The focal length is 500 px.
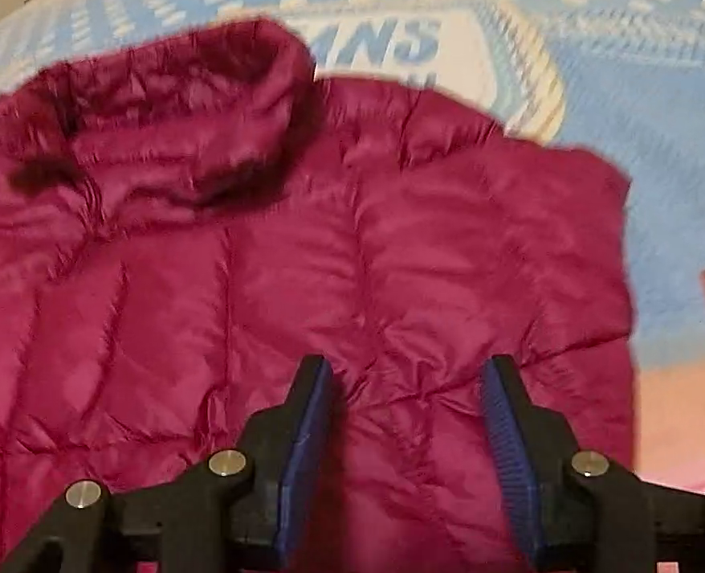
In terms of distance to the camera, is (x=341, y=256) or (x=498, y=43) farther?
(x=498, y=43)

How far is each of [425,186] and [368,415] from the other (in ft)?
0.296

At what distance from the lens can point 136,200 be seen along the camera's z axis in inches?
9.43

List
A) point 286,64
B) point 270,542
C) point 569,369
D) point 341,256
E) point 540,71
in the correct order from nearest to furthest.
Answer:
point 270,542, point 569,369, point 341,256, point 286,64, point 540,71

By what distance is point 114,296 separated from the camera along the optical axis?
7.33 inches

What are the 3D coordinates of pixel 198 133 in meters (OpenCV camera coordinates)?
(-0.090, -0.085, 0.265)

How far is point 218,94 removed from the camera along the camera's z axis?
0.976 ft

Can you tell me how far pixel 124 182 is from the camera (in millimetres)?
248

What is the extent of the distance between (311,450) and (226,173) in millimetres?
153

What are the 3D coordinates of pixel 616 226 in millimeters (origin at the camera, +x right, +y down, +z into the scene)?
(93, -20, 156)

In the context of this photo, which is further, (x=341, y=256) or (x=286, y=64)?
(x=286, y=64)

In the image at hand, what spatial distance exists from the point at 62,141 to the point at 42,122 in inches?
0.81

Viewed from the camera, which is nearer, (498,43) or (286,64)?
(286,64)

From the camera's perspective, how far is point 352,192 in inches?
8.04

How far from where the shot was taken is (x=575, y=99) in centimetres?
27.1

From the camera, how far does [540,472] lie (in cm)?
7.2

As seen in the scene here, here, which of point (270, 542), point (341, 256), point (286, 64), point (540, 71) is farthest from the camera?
point (540, 71)

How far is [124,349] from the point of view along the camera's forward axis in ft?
0.560

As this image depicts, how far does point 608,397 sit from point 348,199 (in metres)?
0.125

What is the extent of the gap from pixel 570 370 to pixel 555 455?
70 millimetres

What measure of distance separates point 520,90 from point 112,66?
0.285 meters

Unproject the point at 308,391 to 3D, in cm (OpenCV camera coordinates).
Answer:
(-0.9, 2.2, 10.1)

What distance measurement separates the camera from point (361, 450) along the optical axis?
0.140 m
